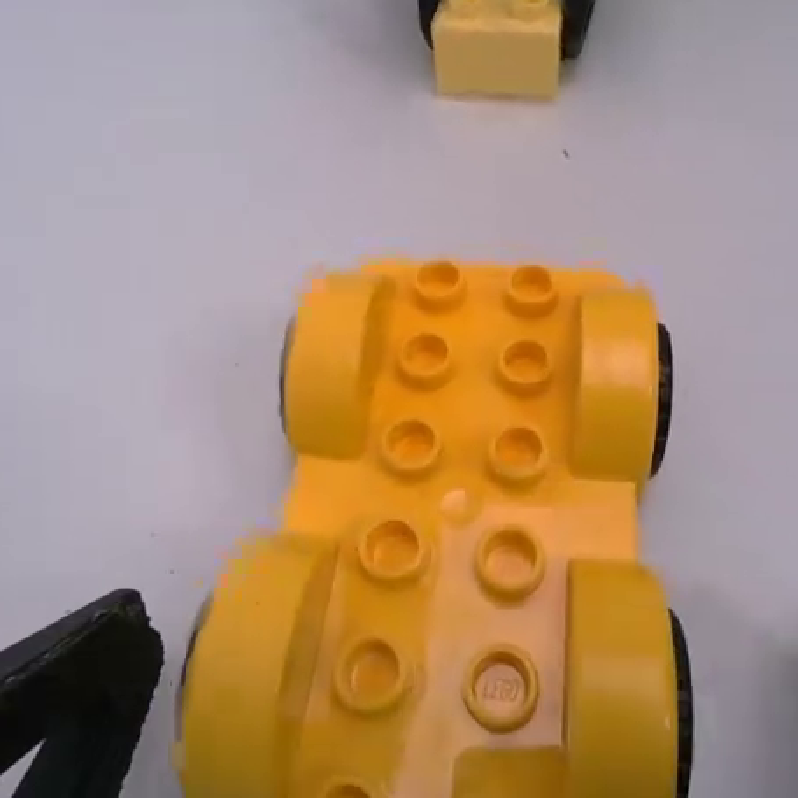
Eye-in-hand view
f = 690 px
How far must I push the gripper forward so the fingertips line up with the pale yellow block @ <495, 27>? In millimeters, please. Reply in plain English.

The remaining forward travel before the fingers are even with the pale yellow block @ <495, 27> is 124 millimeters.

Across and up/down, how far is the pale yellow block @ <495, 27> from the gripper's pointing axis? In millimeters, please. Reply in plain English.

The alignment correction needed for the pale yellow block @ <495, 27> in gripper coordinates is 3 millimeters right and 78 millimeters up.

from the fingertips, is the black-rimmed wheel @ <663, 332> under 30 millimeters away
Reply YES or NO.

NO

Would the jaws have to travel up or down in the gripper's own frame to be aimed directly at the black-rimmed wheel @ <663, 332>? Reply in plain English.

In the end effector's frame, the vertical direction toward the black-rimmed wheel @ <663, 332> is up.

